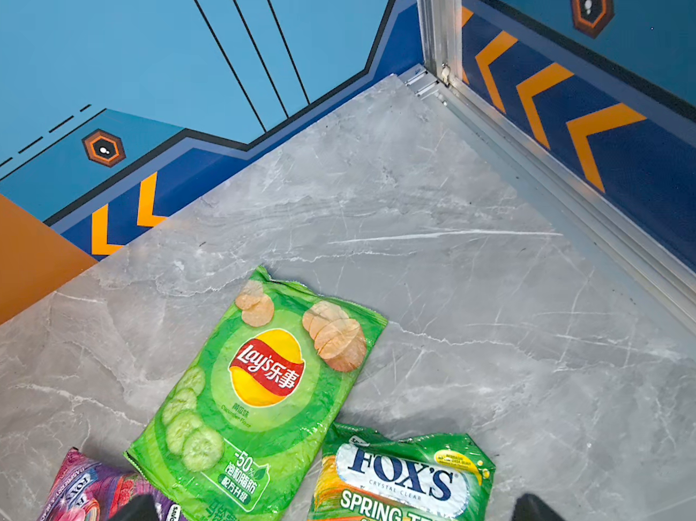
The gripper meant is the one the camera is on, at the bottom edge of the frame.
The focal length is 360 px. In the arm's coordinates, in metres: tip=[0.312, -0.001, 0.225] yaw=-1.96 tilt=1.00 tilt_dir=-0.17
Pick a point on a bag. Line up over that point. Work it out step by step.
Bag: pixel (225, 449)
Spot straight below the gripper: (419, 512)
Error right in the picture ≈ -0.171 m
Error up in the picture ≈ 0.050 m
Picture right, in the arm's axes = (cos(yaw), sin(yaw)) = (cos(-1.96), sin(-1.96)) = (-0.379, -0.925)
Picture up, in the arm's axes = (-sin(yaw), cos(yaw)) = (0.925, -0.379)
Move = error right × picture right + error up × picture up = -0.171 × (-0.379, -0.925) + 0.050 × (0.925, -0.379) = (0.111, 0.139) m
New position = tip + move = (0.312, -0.001) + (0.111, 0.139) = (0.423, 0.138) m
Distance to move = √(0.111² + 0.139²) = 0.178 m
Lined up before moving (within 0.02 m)? 0.178 ≥ 0.02, so no
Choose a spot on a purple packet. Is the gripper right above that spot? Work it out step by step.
Purple packet: pixel (92, 487)
Spot straight below the gripper: (419, 512)
Error right in the picture ≈ -0.304 m
Error up in the picture ≈ 0.024 m
Picture right, in the arm's axes = (cos(yaw), sin(yaw)) = (cos(-1.96), sin(-1.96)) = (-0.379, -0.925)
Picture up, in the arm's axes = (-sin(yaw), cos(yaw)) = (0.925, -0.379)
Move = error right × picture right + error up × picture up = -0.304 × (-0.379, -0.925) + 0.024 × (0.925, -0.379) = (0.137, 0.272) m
New position = tip + move = (0.312, -0.001) + (0.137, 0.272) = (0.449, 0.271) m
Distance to move = √(0.137² + 0.272²) = 0.305 m
Lined up (within 0.02 m)? 0.305 ≥ 0.02, so no
